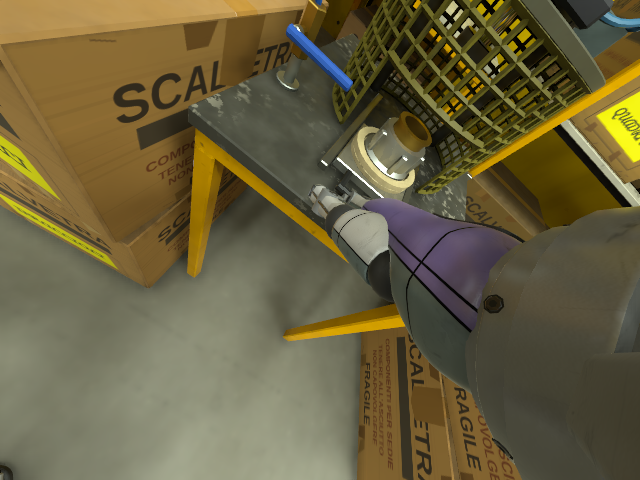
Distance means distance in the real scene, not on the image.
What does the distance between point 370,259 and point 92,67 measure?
0.280 m

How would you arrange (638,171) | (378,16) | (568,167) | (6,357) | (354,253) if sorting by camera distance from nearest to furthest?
(354,253) < (378,16) < (6,357) < (638,171) < (568,167)

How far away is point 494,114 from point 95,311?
222.2 cm

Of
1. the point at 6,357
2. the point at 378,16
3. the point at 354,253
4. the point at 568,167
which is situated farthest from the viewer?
the point at 568,167

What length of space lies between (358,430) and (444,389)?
1.242 ft

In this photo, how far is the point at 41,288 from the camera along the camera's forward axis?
56.3 cm

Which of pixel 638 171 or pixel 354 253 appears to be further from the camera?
pixel 638 171

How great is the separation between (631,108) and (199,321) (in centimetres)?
126.2

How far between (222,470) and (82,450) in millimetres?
312

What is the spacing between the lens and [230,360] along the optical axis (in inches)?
27.22

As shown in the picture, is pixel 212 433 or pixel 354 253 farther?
pixel 212 433

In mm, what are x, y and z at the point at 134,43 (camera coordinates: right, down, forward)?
(-167, -177, 206)

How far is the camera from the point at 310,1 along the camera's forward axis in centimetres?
25.4

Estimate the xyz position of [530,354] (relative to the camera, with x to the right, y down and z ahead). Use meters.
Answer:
(0.034, 0.018, 0.036)

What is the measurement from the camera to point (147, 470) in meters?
0.529

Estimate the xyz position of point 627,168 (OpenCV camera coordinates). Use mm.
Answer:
(845, -196, 627)

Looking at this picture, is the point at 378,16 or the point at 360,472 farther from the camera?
the point at 360,472

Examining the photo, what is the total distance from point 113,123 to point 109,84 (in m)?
0.043

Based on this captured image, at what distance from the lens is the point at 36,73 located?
166mm

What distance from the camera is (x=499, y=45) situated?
0.214m

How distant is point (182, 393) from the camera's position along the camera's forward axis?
0.610m

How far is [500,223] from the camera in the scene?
0.934m

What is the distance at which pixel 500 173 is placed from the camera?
1.039 m
